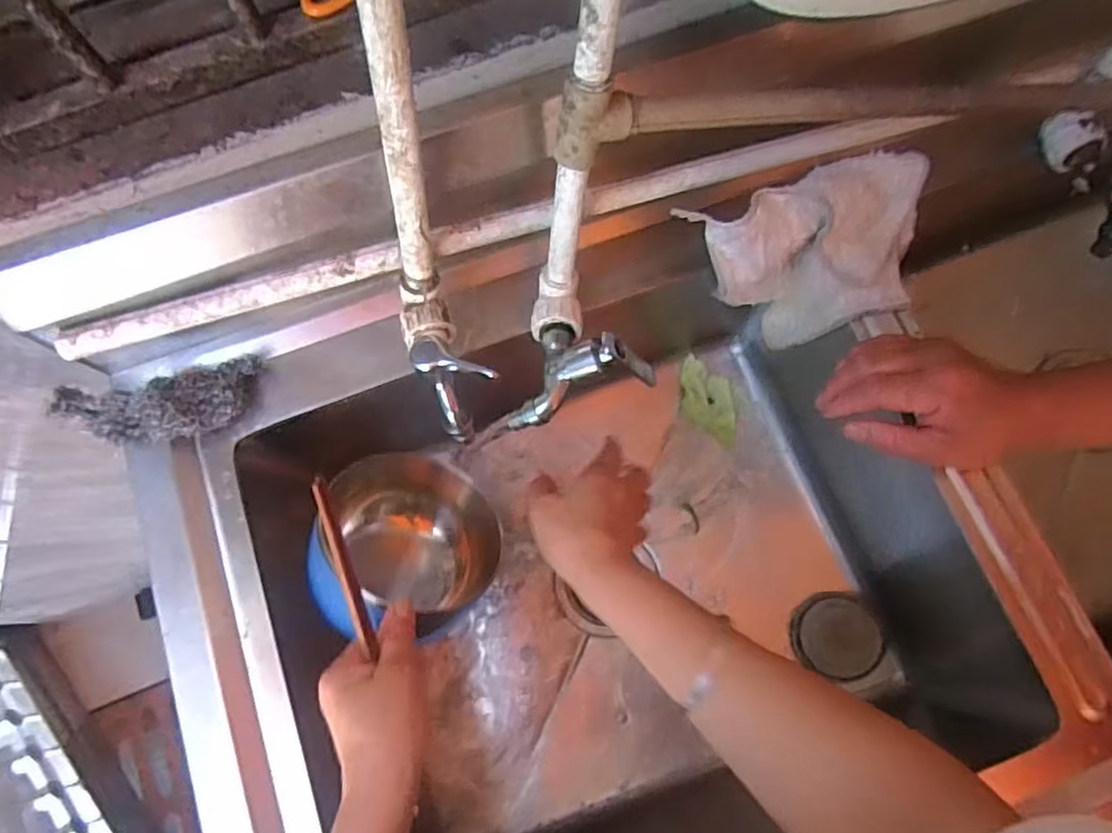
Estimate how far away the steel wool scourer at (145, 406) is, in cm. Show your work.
Opposite edges: (47, 410), (259, 374)
Actual span ≈ 16.4 cm
Span in the image = √((259 - 47)² + (410 - 374)²) = 215 px
Focal length ≈ 660 px
Distance from the camera = focal length · actual span / span in the image = 660 · 16.4 / 215 = 50.3 cm
